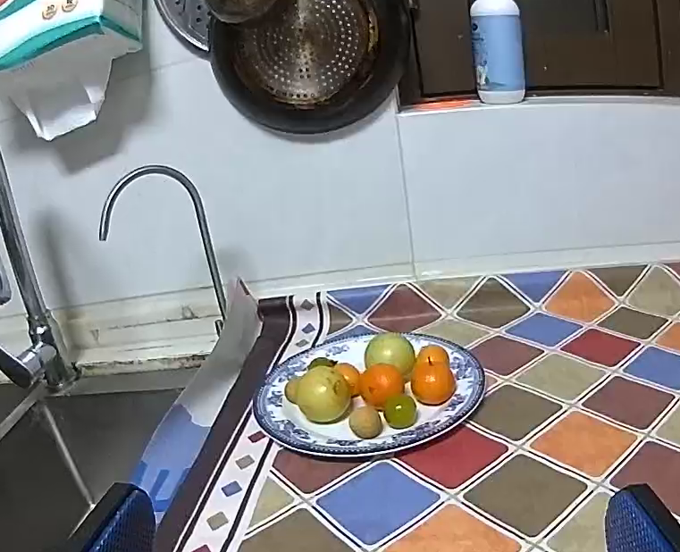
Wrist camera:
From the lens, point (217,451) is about 477 mm away.
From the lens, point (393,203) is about 670 mm away.
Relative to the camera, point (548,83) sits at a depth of 662 mm.
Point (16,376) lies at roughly 611 mm from the camera.
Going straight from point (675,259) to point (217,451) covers 611 mm.
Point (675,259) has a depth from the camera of 636 mm.
